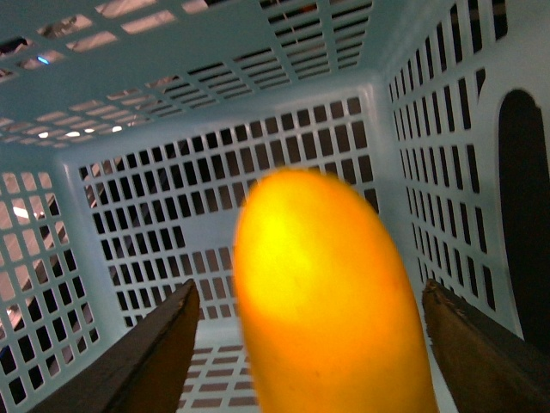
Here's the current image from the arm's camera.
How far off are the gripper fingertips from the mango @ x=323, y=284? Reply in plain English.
From the fingertips, the distance to the mango @ x=323, y=284 comes to 18 mm.
